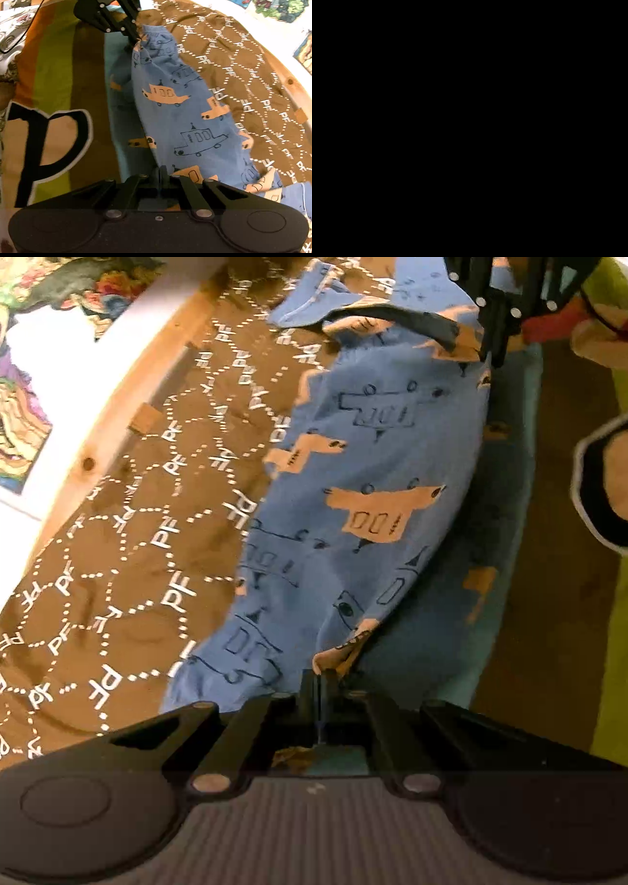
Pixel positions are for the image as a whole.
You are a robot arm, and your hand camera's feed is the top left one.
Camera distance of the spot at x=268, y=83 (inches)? 14.3 in
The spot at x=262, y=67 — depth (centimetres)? 36.1 cm
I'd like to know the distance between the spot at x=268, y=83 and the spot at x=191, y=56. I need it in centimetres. 25.6 cm
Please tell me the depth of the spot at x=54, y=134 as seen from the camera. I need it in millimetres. 176 mm
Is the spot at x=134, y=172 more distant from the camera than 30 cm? no
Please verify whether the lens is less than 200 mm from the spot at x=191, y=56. no
